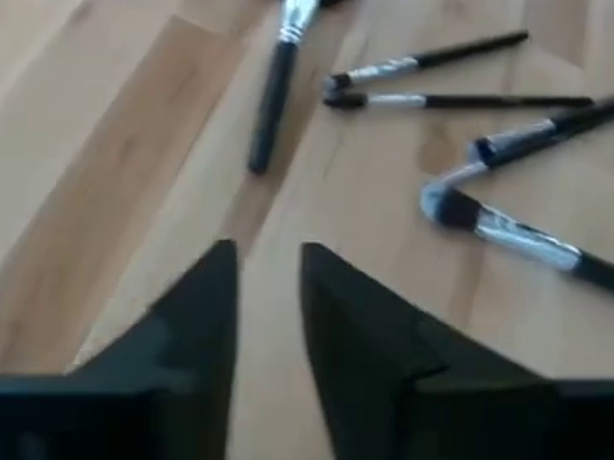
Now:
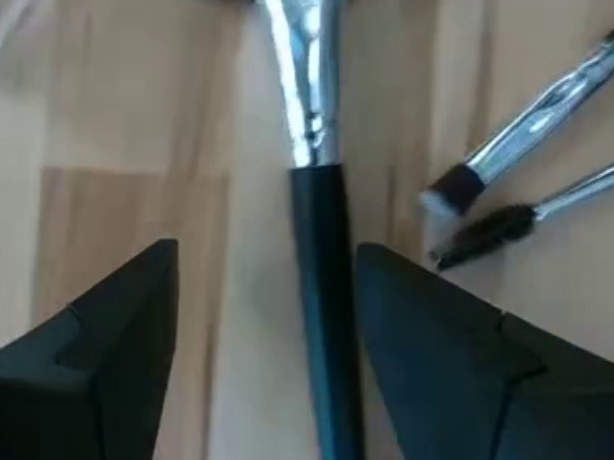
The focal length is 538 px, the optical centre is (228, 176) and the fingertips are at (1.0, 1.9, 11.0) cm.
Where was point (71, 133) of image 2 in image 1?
[190, 10]
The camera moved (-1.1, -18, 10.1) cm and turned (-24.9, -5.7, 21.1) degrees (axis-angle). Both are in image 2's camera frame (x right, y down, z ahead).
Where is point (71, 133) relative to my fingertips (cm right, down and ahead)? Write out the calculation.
In image 1: (190, 10)
Lens distortion: small
With the camera's turn undone = (190, 10) rotated by (24.9, 5.7, -21.1) degrees = (117, -275)
Disparity in y = -275 − 133 = -408 px
Pixels from centre = -275 − 176 = -451 px
Depth = (focal length × move down − pixels from centre × move ahead) ÷ disparity = (538 × (-18) − (-451) × 10.1) ÷ (-408) = (-9684 − (-4555.1)) ÷ (-408) = -5128.9 ÷ (-408) = 12.6 cm
Right of the camera = (x − centre x) × depth ÷ focal length = (71 − 228) × 12.6 ÷ 538 = -3.7 cm
Down from the camera = (y − centre y) × depth ÷ focal length = (133 − 176) × 12.6 ÷ 538 = -1.0 cm
Offset = (right, down, depth) − fingertips = (-3.7, -1.0, 12.6) − (1.0, 1.9, 11.0) = (-4.7, -2.9, 1.6) cm
Is that point where the fingertips would close? no
